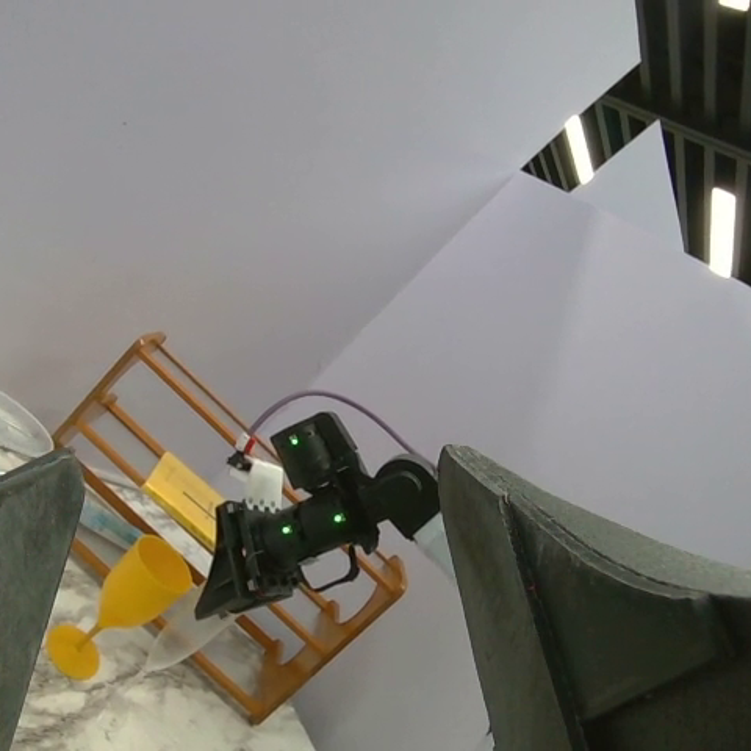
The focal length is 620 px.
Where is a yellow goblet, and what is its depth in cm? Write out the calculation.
Location: (149, 578)
Edges: (59, 669), (176, 552)
Size in pixels = √((176 - 59)² + (669 - 552)²) = 165 px
Real size ≈ 18.3 cm
Distance = focal length × real size / size in pixels = 620 × 18.3 / 165 = 68.8 cm
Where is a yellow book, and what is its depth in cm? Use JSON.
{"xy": [174, 485], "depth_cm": 85.8}
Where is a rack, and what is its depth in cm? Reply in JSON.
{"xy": [280, 676], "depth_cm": 90.0}
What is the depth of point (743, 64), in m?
2.113
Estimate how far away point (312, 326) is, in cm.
115.7
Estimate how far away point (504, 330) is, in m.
1.048
